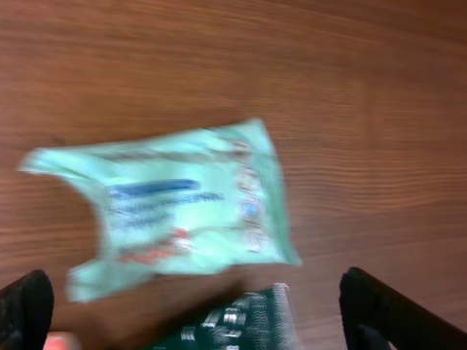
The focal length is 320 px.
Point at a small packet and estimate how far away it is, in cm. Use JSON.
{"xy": [224, 228], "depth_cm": 15.6}
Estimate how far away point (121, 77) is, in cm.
17.5
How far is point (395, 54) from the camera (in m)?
0.253
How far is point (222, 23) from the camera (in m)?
0.200
